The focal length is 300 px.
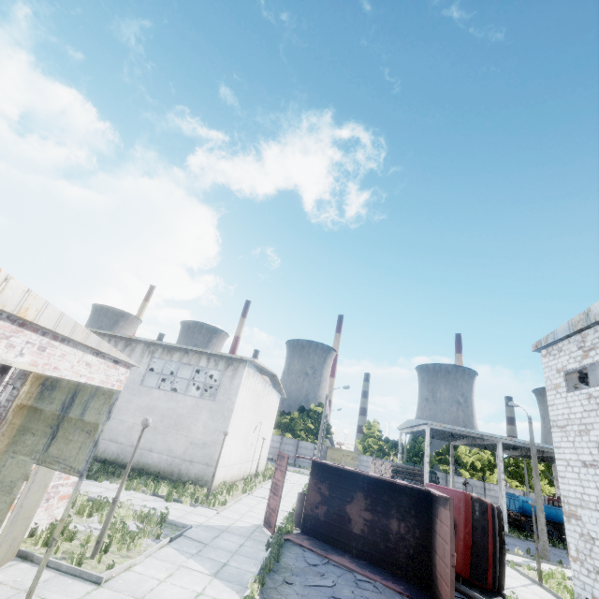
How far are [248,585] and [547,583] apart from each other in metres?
16.0

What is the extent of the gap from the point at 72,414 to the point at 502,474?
36.7m

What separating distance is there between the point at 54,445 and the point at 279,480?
962 centimetres

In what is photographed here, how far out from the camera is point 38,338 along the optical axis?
7.57 metres

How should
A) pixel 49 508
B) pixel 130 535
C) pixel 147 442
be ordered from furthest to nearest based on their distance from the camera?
pixel 147 442 > pixel 130 535 > pixel 49 508

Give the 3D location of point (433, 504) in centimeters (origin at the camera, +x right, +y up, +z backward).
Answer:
(492, -749, -1097)

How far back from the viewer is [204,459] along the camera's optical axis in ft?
60.3

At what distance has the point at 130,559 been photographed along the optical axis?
26.7 feet

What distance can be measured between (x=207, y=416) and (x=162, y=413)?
309 centimetres

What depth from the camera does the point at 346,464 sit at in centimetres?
5381

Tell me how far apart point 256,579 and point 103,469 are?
12445 millimetres

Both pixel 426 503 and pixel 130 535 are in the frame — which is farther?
pixel 426 503

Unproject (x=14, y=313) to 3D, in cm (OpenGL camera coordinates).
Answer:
(-638, -30, -670)

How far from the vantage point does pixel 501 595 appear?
1161cm

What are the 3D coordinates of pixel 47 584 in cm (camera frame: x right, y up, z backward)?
(-535, -604, -635)

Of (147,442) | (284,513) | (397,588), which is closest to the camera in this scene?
(397,588)

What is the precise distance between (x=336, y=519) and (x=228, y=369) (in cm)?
1121

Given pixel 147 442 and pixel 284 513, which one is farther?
pixel 147 442

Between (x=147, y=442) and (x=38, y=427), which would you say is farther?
(x=147, y=442)

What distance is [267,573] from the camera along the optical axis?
358 inches

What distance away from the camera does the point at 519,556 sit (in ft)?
62.6

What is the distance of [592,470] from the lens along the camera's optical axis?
41.2 ft

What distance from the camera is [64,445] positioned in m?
6.50
